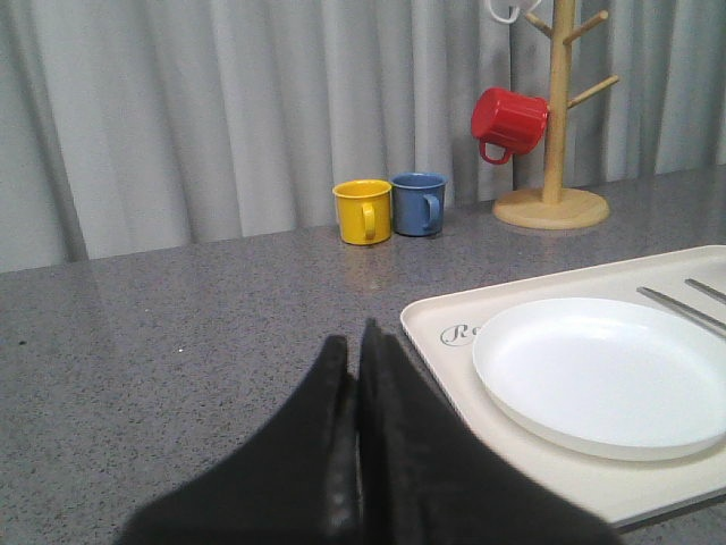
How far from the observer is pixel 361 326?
527mm

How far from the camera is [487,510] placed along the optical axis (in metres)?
0.060

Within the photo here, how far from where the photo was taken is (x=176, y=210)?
0.753 m

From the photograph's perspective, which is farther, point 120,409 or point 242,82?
point 242,82

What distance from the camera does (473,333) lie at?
496 millimetres

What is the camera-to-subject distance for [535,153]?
854 millimetres

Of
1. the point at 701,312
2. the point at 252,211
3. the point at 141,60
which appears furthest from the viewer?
the point at 252,211

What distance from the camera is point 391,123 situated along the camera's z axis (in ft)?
2.620

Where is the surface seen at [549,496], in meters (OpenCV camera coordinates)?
(0.021, 0.028, 0.063)

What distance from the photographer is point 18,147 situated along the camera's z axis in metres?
0.685

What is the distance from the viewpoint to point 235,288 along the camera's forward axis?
62.7 centimetres

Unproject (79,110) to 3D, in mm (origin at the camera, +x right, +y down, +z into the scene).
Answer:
(-344, -165, 679)

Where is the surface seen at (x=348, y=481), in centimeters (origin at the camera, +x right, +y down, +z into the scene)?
(-0.2, 3.2, 7.7)

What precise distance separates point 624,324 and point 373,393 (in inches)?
17.02

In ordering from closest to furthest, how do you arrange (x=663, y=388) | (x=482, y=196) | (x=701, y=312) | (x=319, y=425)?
(x=319, y=425)
(x=663, y=388)
(x=701, y=312)
(x=482, y=196)

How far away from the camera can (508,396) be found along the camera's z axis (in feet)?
1.327

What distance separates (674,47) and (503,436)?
0.729 metres

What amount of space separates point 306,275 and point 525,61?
1.485 feet

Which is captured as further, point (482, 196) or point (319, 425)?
point (482, 196)

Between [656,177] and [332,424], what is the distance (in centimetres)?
95.9

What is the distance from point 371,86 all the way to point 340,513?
742mm

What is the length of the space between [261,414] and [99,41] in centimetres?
50.0

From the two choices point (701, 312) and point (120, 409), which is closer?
point (120, 409)
